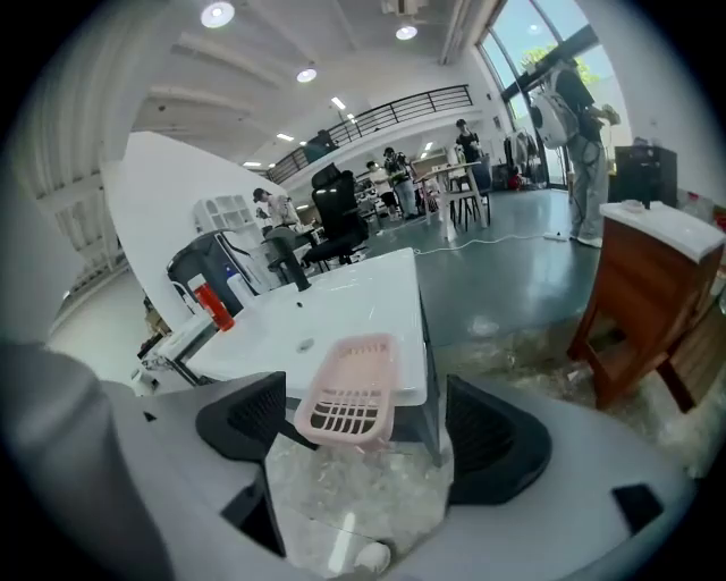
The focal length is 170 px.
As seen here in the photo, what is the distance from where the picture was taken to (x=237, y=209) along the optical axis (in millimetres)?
2481

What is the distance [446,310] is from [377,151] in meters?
6.191

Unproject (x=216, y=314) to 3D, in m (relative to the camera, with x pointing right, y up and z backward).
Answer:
(-0.505, -0.078, -0.472)

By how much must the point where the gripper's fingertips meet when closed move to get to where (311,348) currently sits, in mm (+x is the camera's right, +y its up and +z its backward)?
(-82, -42, -164)

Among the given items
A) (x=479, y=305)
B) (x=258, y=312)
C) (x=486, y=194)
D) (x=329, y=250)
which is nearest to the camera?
(x=258, y=312)

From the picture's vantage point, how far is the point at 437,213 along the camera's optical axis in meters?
3.232

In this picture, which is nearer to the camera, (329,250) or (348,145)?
(329,250)

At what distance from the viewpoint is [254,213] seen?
9.545 feet

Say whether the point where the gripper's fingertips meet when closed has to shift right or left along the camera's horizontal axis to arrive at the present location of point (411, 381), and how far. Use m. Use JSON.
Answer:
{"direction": "right", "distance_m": 0.056}

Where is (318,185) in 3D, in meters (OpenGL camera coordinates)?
(-0.473, 1.078, -1.541)

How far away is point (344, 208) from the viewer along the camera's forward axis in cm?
150.9

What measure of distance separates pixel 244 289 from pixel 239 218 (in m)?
2.939

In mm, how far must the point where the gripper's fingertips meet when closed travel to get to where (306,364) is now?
169

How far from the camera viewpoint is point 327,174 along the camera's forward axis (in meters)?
1.457

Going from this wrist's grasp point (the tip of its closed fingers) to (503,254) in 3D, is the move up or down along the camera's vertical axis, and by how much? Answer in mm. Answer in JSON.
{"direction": "up", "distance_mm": 347}

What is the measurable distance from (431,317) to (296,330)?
2.513ft

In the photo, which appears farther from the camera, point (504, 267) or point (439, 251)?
point (439, 251)

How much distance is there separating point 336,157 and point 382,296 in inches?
251.45

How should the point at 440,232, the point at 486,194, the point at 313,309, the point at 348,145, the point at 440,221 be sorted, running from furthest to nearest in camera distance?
the point at 348,145
the point at 440,221
the point at 440,232
the point at 486,194
the point at 313,309

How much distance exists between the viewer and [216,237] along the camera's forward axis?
1218 millimetres

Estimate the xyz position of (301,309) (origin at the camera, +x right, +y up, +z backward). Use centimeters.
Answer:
(-16.0, -4.3, -41.5)

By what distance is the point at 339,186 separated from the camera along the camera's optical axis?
1452mm

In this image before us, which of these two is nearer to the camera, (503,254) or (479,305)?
(479,305)

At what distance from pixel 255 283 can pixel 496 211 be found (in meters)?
3.338

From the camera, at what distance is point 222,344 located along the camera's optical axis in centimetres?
41.8

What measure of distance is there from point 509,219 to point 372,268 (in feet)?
7.551

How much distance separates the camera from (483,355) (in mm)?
635
